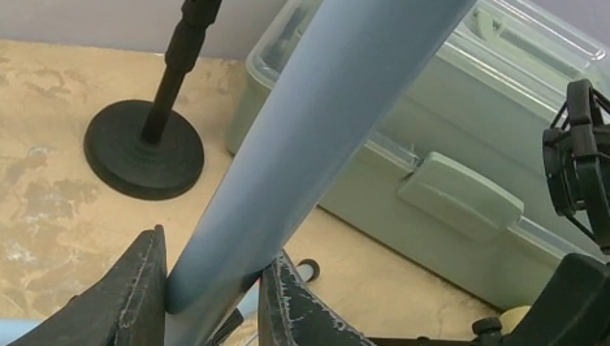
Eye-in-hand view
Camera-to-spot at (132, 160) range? I'd estimate 18.6 inches.
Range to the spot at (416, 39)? I'd estimate 3.1 inches.
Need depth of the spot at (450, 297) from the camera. It's 22.4 inches away.
